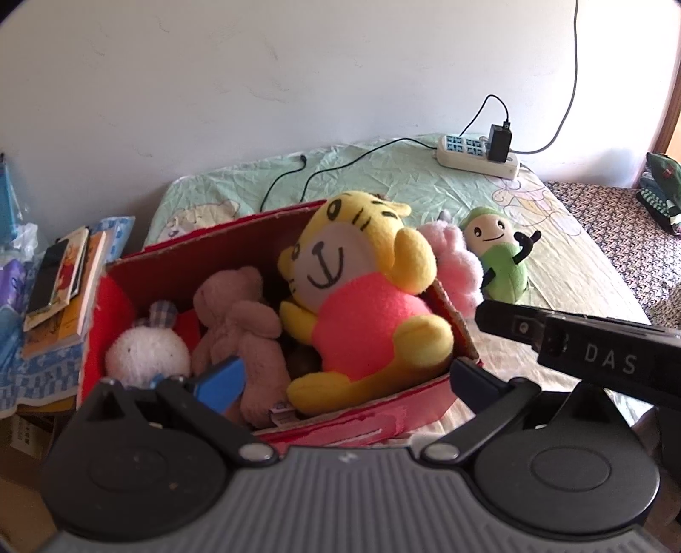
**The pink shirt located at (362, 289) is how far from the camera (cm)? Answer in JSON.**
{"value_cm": 22.0}

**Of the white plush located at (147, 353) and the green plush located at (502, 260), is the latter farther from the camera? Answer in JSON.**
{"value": true}

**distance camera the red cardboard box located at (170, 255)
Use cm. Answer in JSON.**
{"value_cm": 26.5}

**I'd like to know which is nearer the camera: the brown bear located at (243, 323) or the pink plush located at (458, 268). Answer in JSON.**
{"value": "brown bear"}

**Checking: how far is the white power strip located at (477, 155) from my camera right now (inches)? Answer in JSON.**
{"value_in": 21.3}

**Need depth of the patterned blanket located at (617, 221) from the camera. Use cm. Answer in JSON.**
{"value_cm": 67.8}

